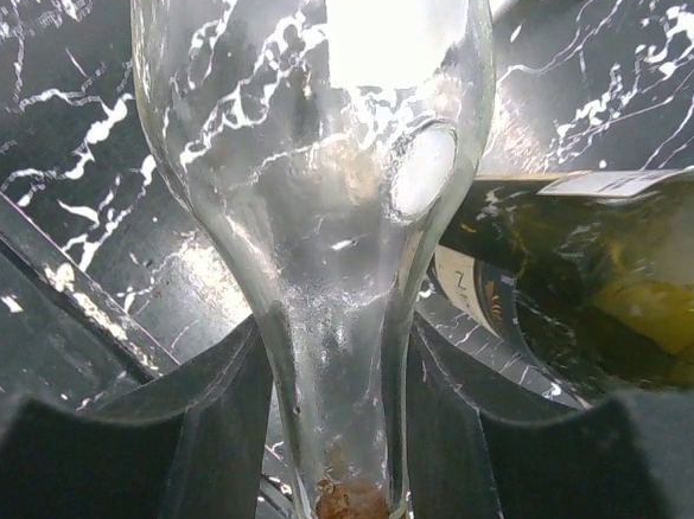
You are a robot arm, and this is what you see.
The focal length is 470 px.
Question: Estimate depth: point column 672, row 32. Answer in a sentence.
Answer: Its depth is about 29.8 cm.

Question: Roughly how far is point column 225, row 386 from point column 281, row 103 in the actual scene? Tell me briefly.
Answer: roughly 5.3 cm

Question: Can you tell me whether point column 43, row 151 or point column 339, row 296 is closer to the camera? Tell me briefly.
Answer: Point column 339, row 296, I think.

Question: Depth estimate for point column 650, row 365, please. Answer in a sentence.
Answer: Its depth is about 10.7 cm.

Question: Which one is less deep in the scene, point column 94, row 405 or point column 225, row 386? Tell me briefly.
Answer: Closer: point column 225, row 386

